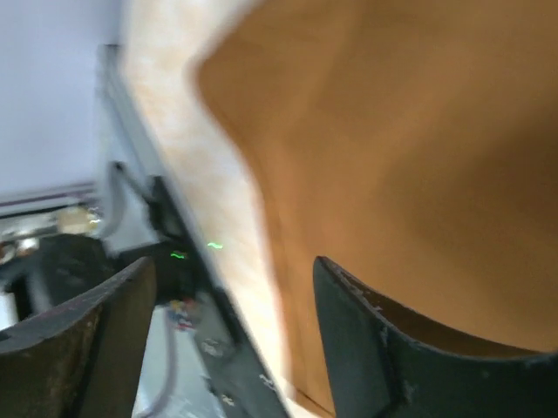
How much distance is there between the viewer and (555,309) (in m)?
0.13

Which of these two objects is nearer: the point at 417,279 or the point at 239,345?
the point at 417,279

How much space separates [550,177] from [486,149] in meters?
0.02

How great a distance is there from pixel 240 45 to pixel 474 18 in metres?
0.15

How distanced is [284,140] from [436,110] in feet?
0.31

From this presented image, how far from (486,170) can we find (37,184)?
2.119 ft

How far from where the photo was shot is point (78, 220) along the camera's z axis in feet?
2.13

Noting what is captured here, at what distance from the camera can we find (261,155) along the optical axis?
24.6cm

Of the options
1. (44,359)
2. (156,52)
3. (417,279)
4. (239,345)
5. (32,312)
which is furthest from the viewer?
(156,52)

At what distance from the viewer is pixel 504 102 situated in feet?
0.43

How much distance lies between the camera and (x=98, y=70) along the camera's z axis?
495 mm

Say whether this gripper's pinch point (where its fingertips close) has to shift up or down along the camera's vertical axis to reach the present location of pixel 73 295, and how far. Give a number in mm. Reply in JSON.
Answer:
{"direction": "down", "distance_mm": 45}

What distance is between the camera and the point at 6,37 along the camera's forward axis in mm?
398

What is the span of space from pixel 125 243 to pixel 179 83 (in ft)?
1.04

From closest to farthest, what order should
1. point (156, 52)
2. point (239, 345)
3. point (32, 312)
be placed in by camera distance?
point (32, 312) → point (239, 345) → point (156, 52)

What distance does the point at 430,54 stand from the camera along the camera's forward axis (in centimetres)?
14.7

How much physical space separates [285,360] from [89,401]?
214 mm

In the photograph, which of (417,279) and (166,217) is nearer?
(417,279)

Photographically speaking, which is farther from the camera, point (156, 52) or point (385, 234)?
point (156, 52)

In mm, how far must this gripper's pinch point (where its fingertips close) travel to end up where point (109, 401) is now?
70

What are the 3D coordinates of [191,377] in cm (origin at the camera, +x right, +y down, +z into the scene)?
(-10.4, 20.0, 43.7)

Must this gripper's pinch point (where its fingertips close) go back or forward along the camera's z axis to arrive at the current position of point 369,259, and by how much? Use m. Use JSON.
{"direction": "forward", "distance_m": 0.044}

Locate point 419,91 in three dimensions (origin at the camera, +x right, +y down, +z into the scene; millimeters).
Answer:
(55, -46, 154)

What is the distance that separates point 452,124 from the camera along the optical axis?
0.480 feet

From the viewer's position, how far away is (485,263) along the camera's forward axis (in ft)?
0.48

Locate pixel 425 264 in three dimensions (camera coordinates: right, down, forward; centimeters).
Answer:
(6.2, 2.4, 16.7)

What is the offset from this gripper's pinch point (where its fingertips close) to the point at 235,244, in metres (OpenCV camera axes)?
(-0.017, 0.007, 0.152)
